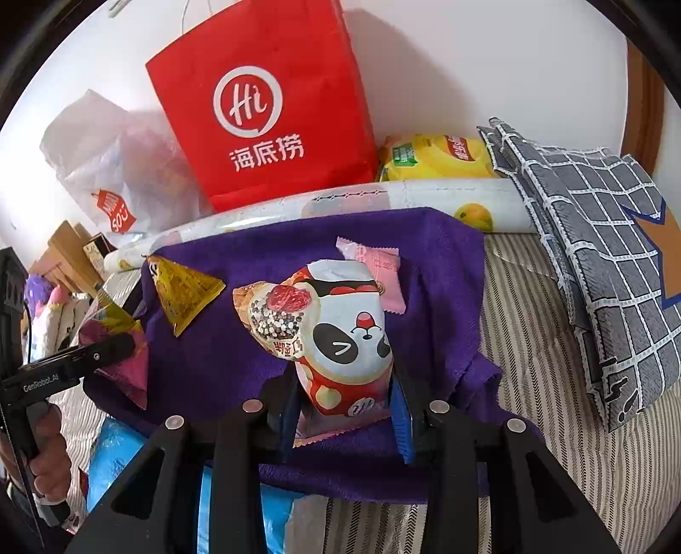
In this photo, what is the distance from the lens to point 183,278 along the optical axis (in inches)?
8.58

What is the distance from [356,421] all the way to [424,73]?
37.1 centimetres

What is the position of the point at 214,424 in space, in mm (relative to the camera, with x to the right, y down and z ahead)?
(-43, 44, 70)

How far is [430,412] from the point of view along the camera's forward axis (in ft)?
0.243

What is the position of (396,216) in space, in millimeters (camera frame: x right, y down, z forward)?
(43, -62, 213)

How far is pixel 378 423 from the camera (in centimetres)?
13.4

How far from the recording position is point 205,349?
0.198 m

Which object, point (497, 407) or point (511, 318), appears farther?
point (511, 318)

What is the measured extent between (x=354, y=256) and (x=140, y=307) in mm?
252

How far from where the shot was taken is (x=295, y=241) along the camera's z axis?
0.787 feet

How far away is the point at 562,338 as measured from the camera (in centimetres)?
14.3

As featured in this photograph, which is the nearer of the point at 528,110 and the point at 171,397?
the point at 171,397

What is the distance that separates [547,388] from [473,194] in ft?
0.575

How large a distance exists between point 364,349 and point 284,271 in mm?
164

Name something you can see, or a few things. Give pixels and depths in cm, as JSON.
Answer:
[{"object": "panda packet", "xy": [345, 337], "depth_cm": 8.7}, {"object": "purple cloth", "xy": [221, 367], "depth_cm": 18.3}]

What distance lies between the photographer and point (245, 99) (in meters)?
0.201

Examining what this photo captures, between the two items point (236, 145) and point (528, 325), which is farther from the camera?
point (236, 145)

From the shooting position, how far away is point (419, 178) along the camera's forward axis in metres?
0.236
